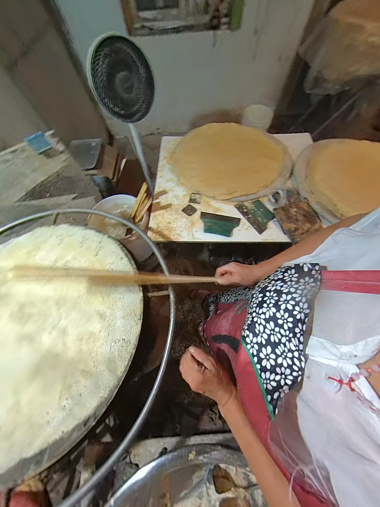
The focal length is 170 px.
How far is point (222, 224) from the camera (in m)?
0.791
